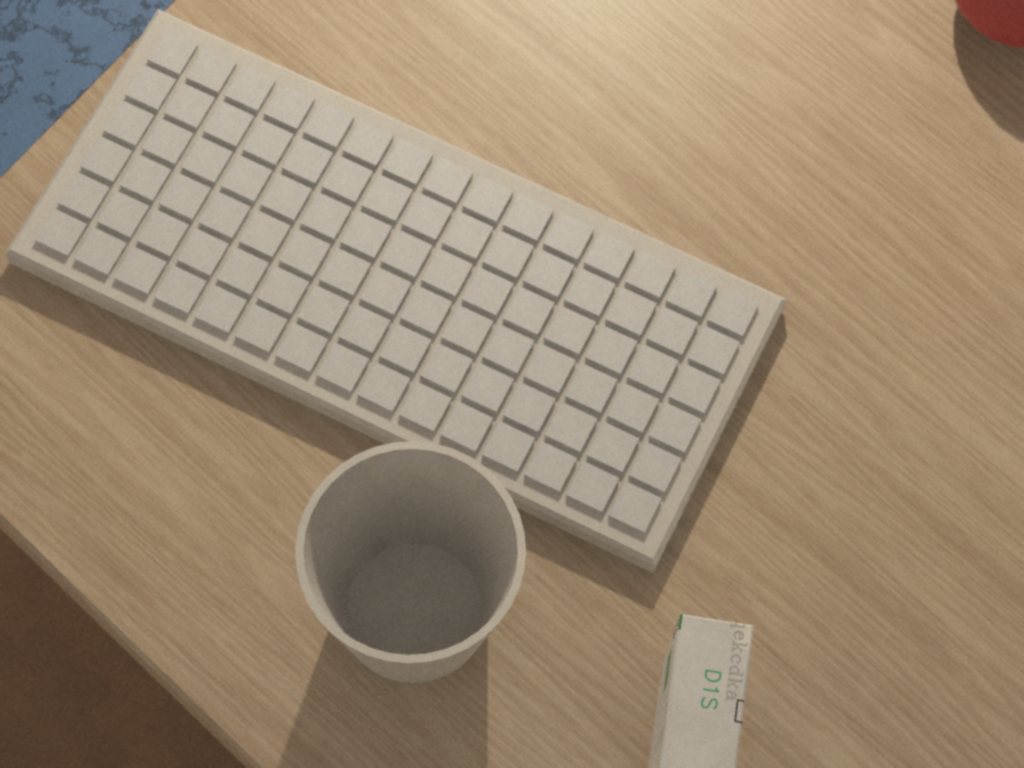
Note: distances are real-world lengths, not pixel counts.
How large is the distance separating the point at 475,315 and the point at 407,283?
0.104 ft

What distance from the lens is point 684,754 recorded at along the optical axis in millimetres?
864

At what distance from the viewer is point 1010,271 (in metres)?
1.02

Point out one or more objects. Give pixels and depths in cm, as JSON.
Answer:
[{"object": "keyboard", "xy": [401, 285], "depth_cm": 99.4}]

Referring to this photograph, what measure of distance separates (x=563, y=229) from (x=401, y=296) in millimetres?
74

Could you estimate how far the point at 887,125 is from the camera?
1045 mm

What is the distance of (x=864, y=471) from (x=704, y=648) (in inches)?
5.80

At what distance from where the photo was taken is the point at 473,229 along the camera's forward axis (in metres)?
1.00

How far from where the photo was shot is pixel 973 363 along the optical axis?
1007 millimetres

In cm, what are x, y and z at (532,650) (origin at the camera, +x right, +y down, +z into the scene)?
(0.8, 10.7, 95.9)

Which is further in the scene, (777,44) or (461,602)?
(777,44)

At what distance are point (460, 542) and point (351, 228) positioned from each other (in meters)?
0.14

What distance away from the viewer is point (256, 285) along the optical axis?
99.4 cm

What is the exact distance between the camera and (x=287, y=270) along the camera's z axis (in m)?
1.00

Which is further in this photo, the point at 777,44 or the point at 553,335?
the point at 777,44

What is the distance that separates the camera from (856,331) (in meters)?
1.01

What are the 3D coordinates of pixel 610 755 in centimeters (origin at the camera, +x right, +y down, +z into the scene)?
(3.9, 14.7, 94.5)
